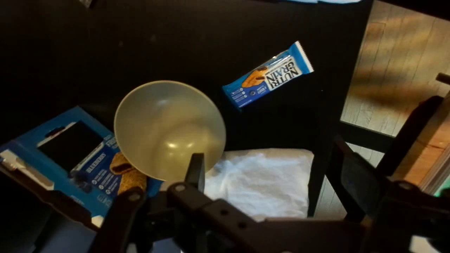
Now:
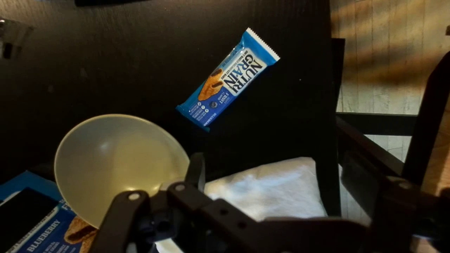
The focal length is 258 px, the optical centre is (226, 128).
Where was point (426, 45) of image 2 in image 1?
[416, 78]
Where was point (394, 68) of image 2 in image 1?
[385, 90]
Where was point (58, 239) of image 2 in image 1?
[106, 167]
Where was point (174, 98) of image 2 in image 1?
[221, 79]
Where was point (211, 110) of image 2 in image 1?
[249, 97]
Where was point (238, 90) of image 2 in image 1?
[274, 86]
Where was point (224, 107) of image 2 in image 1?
[259, 96]
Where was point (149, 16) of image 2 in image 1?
[222, 8]
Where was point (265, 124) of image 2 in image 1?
[285, 117]
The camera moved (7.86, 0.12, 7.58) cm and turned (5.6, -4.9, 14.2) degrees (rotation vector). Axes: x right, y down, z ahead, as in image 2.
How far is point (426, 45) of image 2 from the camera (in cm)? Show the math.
In image 1: (416, 78)
Lens distortion: small
Without the rotation = (416, 78) rotated by (-5.6, 4.9, -14.2) degrees = (431, 52)
Shift in y = 52 - 45 = 7 px, too small to triangulate
Depth by eye ≈ 97.7 cm
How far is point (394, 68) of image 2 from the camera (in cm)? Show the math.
In image 1: (385, 90)
Lens distortion: small
Without the rotation = (385, 90) rotated by (-5.6, 4.9, -14.2) degrees = (402, 72)
Shift in x = 402 - 394 = 8 px, too small to triangulate
Depth by eye ≈ 101.1 cm
